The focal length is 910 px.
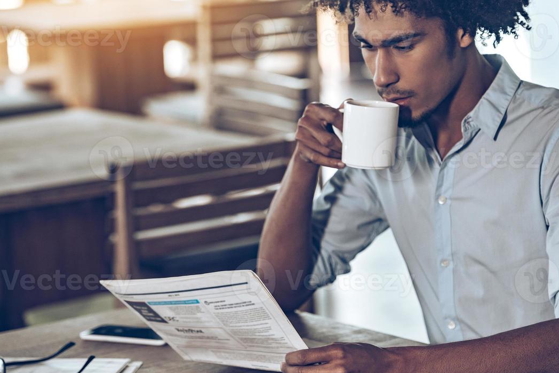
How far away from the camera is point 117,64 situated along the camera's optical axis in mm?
4616

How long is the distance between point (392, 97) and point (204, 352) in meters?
0.49

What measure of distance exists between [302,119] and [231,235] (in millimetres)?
889

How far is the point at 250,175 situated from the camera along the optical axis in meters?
2.27

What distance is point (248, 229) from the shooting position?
2.35m

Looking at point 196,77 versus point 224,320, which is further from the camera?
point 196,77

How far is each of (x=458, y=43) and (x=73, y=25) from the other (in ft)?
9.69

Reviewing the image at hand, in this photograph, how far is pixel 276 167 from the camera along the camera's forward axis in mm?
2314

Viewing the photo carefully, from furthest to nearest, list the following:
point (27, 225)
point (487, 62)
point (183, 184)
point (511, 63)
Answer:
1. point (511, 63)
2. point (27, 225)
3. point (183, 184)
4. point (487, 62)

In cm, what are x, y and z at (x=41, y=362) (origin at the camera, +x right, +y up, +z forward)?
(-33, -24, 127)

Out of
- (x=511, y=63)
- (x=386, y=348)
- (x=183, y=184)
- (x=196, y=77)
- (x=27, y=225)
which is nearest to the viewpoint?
(x=386, y=348)

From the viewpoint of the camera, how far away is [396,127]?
136 centimetres

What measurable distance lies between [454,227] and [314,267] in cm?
28

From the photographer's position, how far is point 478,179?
141cm

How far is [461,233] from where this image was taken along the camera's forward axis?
1.43 metres

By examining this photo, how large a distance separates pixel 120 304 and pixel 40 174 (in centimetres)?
47

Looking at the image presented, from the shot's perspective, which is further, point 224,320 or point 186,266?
point 186,266

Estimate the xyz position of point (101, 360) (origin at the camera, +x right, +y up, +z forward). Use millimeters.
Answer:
(-247, -241, 1270)

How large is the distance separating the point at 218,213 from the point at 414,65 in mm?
991

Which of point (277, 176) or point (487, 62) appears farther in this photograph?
point (277, 176)

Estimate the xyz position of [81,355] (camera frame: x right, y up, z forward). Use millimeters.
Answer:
(-283, -241, 1310)

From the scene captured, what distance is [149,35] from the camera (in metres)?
4.67

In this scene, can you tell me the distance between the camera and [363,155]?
1361 mm
